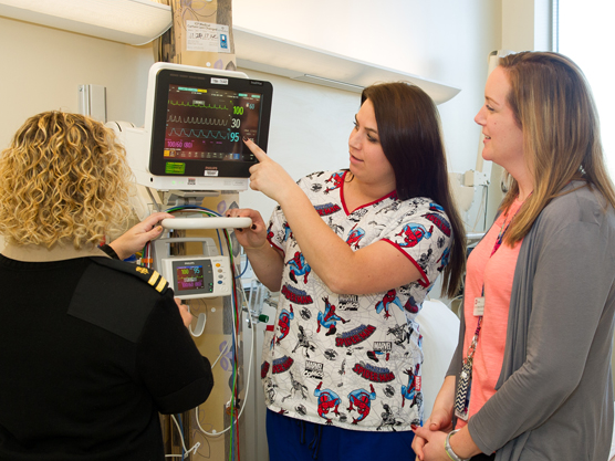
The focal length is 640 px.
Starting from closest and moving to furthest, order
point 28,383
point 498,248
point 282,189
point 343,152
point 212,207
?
point 28,383, point 498,248, point 282,189, point 212,207, point 343,152

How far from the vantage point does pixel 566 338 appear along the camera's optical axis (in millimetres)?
1056

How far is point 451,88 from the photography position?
318cm

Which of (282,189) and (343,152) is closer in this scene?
(282,189)

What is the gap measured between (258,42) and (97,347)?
4.52 feet

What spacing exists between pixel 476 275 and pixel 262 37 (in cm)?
118

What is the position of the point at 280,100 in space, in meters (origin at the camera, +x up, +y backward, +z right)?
(0.51, -2.55, -0.11)

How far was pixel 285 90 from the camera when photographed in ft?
8.45

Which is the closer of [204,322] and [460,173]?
[204,322]

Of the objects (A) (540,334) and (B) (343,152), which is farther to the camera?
(B) (343,152)

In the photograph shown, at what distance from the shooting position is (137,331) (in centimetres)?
104

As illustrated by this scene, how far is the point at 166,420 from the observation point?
172cm

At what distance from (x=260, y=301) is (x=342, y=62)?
0.96 metres

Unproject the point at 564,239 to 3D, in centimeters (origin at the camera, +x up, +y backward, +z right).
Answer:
(-2, -107, 42)

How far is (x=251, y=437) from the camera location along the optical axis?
2251mm

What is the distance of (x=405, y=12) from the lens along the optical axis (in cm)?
333

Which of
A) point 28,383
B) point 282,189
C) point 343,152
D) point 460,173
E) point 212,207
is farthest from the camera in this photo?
point 460,173

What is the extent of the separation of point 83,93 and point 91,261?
726 mm

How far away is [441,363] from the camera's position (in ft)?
7.35

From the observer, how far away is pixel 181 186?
4.83 ft

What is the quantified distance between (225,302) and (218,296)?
0.33ft

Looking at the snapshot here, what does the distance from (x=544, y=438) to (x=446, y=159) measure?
728mm

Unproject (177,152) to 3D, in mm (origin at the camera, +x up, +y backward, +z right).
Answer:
(175, -1439, -291)
